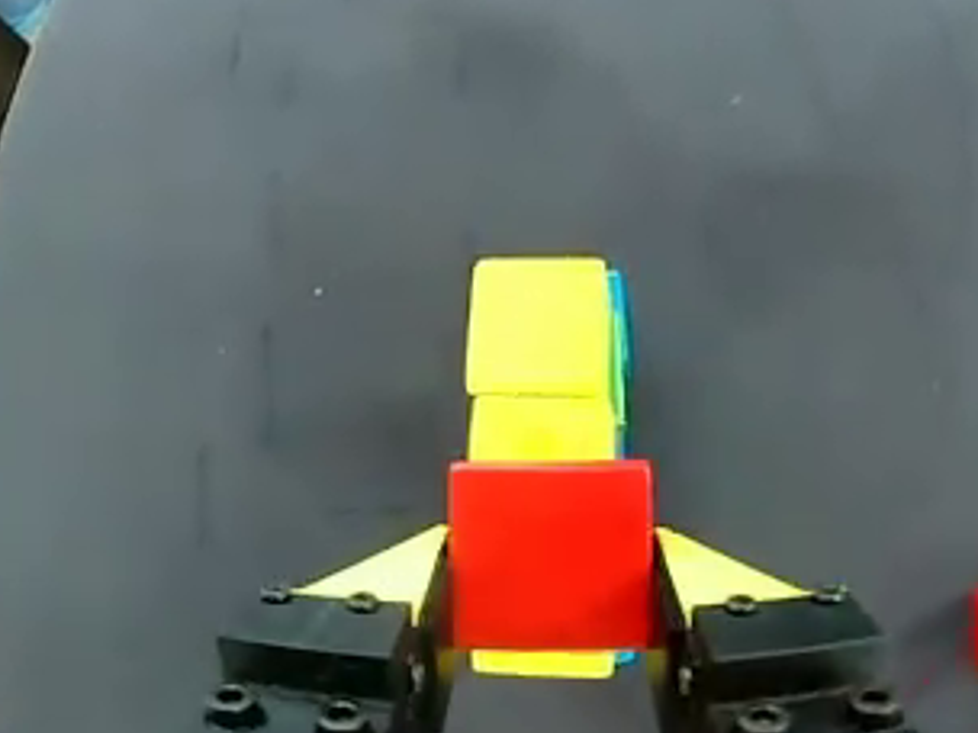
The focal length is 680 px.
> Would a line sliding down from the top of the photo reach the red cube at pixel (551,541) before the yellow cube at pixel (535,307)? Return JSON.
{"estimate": "no"}
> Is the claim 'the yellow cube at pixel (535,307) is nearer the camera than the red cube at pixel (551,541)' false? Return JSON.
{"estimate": "yes"}
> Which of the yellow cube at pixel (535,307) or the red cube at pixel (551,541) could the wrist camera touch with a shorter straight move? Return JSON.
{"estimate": "the red cube"}
